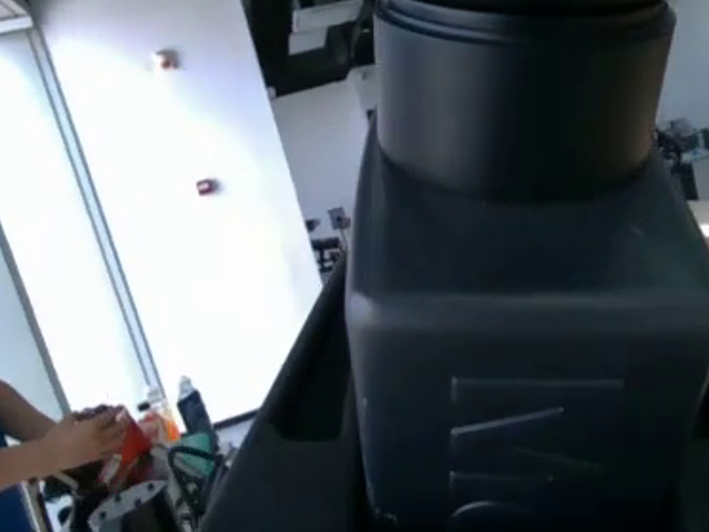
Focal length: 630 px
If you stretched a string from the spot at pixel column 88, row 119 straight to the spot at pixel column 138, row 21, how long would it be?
The distance is about 52.8 cm.

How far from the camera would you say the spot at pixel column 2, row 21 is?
Roughly 312.5 cm from the viewpoint.

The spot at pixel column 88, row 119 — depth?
Roughly 319.7 cm.

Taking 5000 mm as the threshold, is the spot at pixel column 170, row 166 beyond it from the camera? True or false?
false

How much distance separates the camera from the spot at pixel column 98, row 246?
322.3 cm, roughly.

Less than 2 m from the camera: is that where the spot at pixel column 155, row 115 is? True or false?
false

